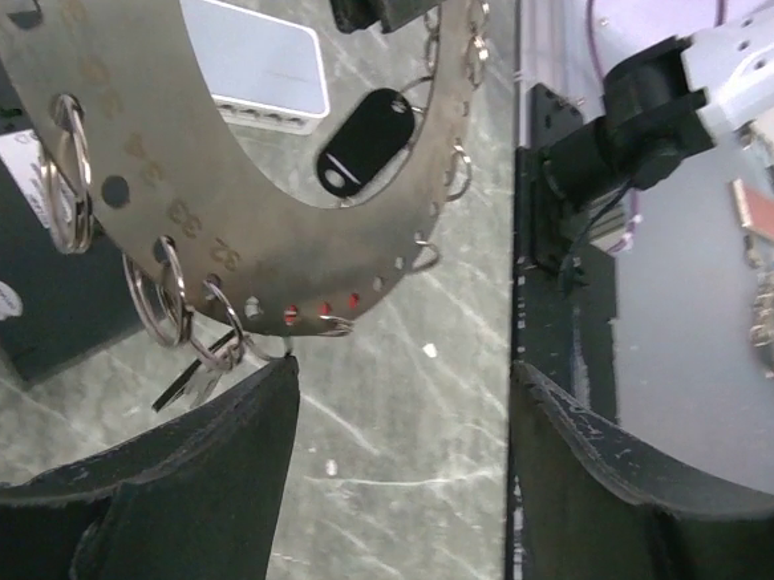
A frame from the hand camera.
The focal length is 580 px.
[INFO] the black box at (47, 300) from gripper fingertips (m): 0.183
